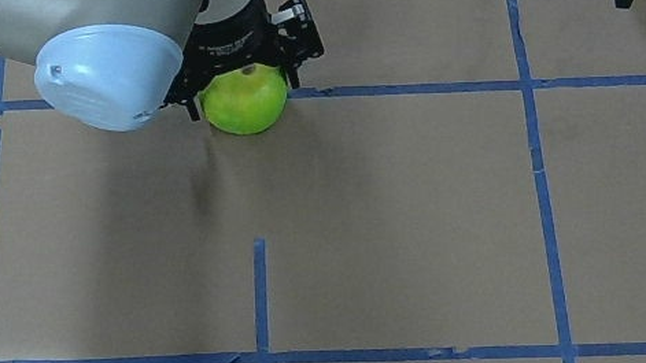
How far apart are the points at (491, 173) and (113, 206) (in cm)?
33.4
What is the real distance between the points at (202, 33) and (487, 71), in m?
0.316
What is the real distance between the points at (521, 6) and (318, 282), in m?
0.331
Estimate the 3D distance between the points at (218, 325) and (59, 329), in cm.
13.3
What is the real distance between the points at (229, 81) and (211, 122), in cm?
6.8
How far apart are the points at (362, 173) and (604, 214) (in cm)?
20.8
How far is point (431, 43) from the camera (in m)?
0.897
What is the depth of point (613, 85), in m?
0.867
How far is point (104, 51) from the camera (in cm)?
53.0
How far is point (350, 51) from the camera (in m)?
0.896
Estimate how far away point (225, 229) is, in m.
0.832
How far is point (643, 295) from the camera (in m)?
0.791
